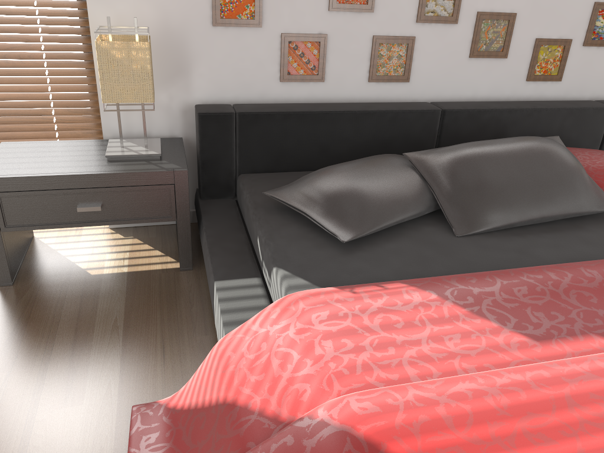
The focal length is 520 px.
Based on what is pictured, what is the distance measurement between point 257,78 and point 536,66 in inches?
54.3

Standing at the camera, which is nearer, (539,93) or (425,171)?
(425,171)

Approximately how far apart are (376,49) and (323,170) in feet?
2.52

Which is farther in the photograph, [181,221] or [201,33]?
[201,33]

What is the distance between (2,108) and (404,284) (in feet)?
6.35

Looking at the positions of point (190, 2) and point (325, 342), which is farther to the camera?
point (190, 2)

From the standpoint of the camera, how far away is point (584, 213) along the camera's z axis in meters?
1.92

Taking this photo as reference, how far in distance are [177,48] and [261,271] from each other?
100 centimetres

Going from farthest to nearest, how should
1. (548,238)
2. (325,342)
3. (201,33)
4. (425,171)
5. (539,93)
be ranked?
1. (539,93)
2. (201,33)
3. (425,171)
4. (548,238)
5. (325,342)

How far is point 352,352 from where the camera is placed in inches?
46.0

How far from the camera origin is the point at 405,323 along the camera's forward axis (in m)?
1.27

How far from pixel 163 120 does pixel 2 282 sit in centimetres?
89

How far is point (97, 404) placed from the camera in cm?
143

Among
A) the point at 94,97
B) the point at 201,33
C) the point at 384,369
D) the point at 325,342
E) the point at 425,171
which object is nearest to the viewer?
the point at 384,369

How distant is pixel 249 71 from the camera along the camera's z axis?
2227 mm

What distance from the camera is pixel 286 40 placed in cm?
220

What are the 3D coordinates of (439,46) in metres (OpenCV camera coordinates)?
(0.63, -0.82, 2.39)

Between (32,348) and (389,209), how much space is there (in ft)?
3.99

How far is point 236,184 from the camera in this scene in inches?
88.8

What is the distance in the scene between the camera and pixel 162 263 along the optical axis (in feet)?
6.93

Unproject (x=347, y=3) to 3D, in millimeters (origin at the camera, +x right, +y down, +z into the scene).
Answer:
(190, -939, 2200)

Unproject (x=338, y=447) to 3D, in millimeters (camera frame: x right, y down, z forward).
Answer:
(66, 393, 931)

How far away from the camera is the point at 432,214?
192 centimetres
